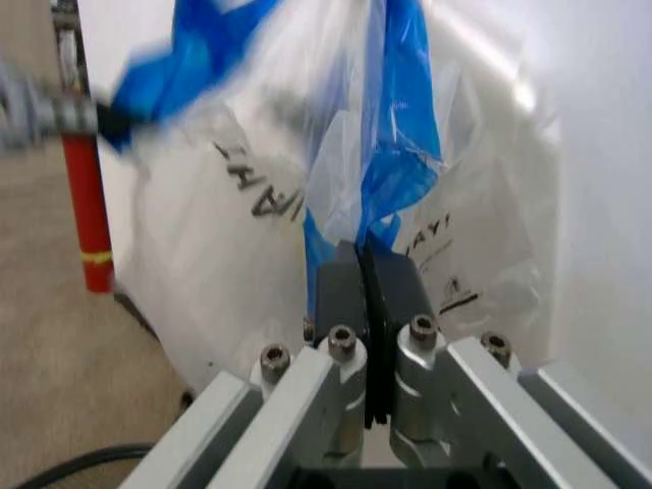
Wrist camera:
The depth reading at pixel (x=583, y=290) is 289 mm.
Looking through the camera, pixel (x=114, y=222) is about 855 mm away.
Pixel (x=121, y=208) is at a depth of 812 mm.
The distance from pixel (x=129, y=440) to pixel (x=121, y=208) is 419 mm.
